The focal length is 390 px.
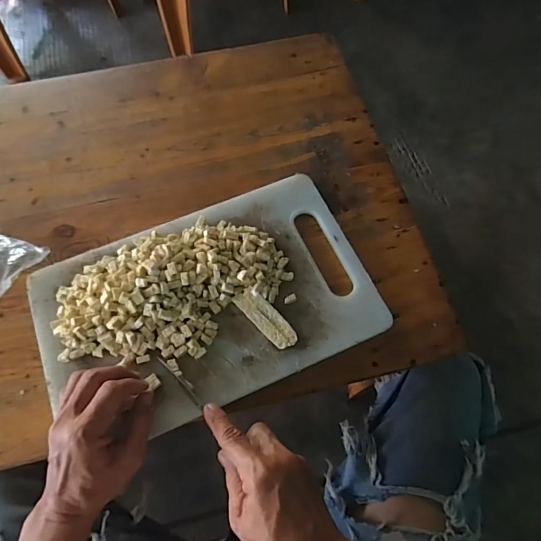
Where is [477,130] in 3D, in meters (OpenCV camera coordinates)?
(0.750, -0.506, 1.415)

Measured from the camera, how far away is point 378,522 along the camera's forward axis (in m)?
0.455

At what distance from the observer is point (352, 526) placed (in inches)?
18.32

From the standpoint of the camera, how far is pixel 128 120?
625 mm

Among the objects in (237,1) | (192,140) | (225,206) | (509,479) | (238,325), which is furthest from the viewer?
(237,1)

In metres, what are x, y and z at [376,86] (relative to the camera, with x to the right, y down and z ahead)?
(0.408, -0.710, 1.511)

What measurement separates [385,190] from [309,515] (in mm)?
418

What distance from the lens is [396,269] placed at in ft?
1.669

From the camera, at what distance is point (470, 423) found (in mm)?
506

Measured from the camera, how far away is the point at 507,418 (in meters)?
1.016

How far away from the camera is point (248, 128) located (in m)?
0.617

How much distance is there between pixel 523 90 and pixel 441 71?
0.297m

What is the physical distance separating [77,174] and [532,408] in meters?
1.166

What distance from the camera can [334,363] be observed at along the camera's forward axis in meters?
0.464

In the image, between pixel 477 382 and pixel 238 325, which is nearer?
pixel 238 325

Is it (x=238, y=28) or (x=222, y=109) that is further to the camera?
(x=238, y=28)

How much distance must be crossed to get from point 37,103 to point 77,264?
12.73 inches

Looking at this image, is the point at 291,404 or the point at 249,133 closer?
the point at 249,133

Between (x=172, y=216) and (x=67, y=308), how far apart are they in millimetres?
181

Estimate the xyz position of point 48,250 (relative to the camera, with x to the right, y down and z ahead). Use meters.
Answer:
(-0.293, -0.026, 0.517)

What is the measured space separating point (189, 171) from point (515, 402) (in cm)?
101.7

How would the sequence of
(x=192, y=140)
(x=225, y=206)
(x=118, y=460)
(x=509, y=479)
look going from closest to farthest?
(x=118, y=460), (x=225, y=206), (x=192, y=140), (x=509, y=479)

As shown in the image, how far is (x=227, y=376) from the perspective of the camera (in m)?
0.448
